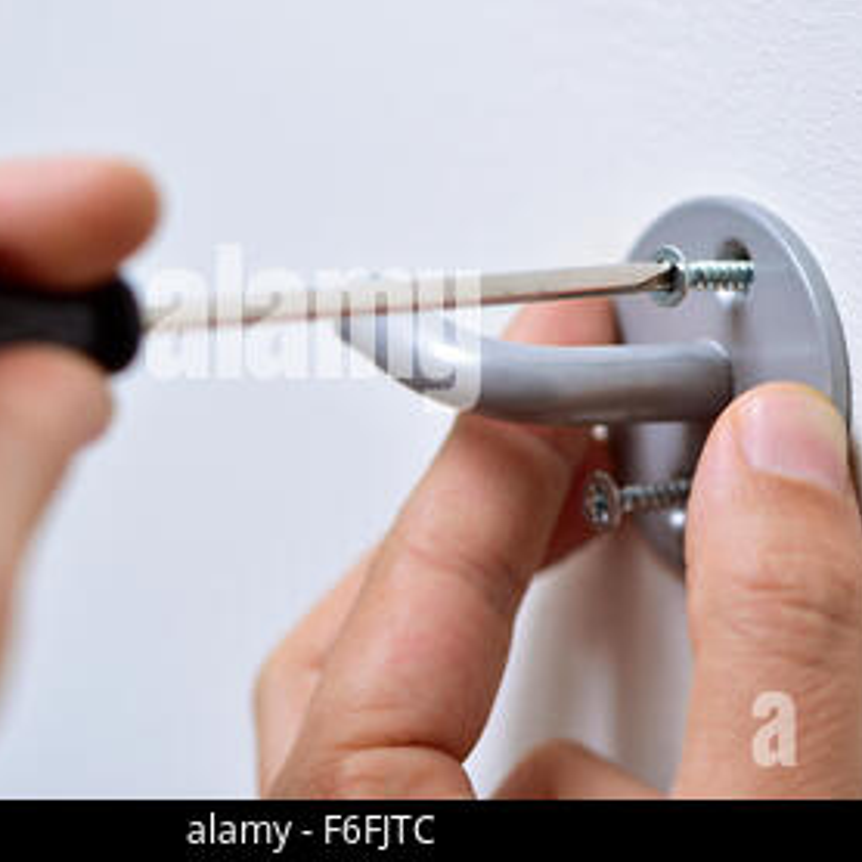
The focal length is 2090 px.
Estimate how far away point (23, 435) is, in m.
0.264
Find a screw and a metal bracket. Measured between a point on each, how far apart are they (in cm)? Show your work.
Screw: at (630, 500), depth: about 36.4 cm
Metal bracket: at (646, 355), depth: about 35.8 cm
Gap in the image plane: about 2.5 cm
Depth gap = 36.4 - 35.8 = 0.6 cm
Distance = sqrt(gap in the image plane^2 + depth gap^2) = sqrt(2.5^2 + 0.6^2) = 2.6 cm
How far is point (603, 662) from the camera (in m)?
0.420
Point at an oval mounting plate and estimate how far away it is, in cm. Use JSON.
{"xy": [739, 327], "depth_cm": 36.0}
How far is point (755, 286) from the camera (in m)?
0.356
